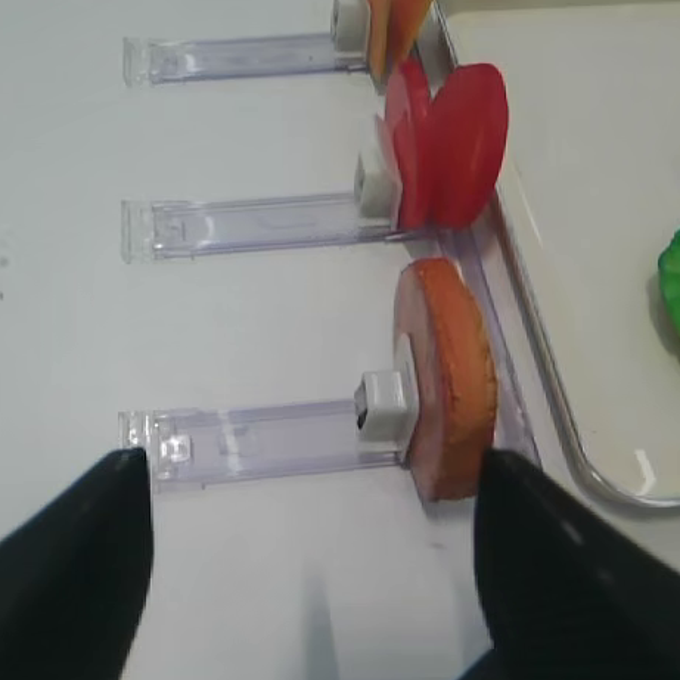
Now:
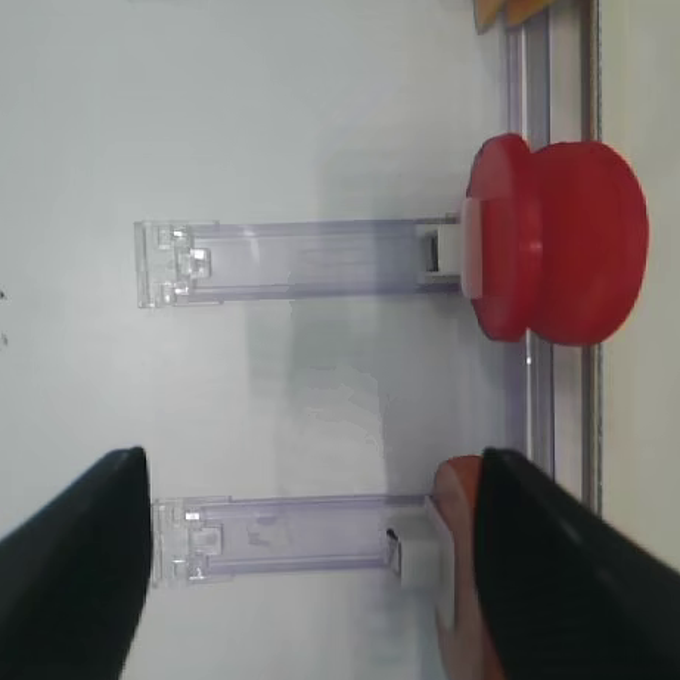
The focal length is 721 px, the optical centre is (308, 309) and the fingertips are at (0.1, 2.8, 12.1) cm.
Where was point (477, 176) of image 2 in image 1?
[388, 105]
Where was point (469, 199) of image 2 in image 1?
[384, 119]
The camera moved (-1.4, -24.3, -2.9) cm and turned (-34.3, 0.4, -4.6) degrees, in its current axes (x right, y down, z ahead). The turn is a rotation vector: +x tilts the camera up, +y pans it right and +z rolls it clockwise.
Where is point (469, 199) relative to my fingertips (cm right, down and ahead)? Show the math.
Match in image 1: (384, 119)
Lens distortion: small
Corrected for the turn = (384, 119) rotated by (34.3, -0.4, 4.6) degrees = (459, -509)
Disparity in y = -509 − 199 = -708 px
Pixels from centre = -509 − 309 = -818 px
Depth = (focal length × move down − pixels from centre × move ahead) / disparity = (721 × (-24.3) − (-818) × (-2.9)) / (-708) = (-17520.3 − 2372.2) / (-708) = -19892.5 / (-708) = 28.1 cm
Right of the camera = (x − centre x) × depth / focal length = (469 − 308) × 28.1 / 721 = 6.3 cm
Down from the camera = (y − centre y) × depth / focal length = (199 − 309) × 28.1 / 721 = -4.3 cm
Offset = (right, down, depth) − fingertips = (6.3, -4.3, 28.1) − (0.1, 2.8, 12.1) = (6.2, -7.1, 16.0) cm
Between the fingers? no
